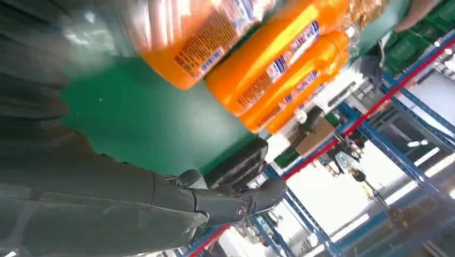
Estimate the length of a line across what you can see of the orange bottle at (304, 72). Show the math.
True size ~ 25.7 cm
Endpoints: (248, 128), (345, 33)
Size in the image = sqrt((345 - 248)**2 + (128 - 33)**2) = 136 px
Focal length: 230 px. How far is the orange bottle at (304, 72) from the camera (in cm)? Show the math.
Depth = focal length * true size / size in the image = 230 * 25.7 / 136 = 43.5 cm
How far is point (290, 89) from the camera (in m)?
0.441
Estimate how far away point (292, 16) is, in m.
0.297
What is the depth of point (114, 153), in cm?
37.9
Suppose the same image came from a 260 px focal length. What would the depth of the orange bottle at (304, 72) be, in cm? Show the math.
Depth = focal length * true size / size in the image = 260 * 25.7 / 136 = 49.1 cm
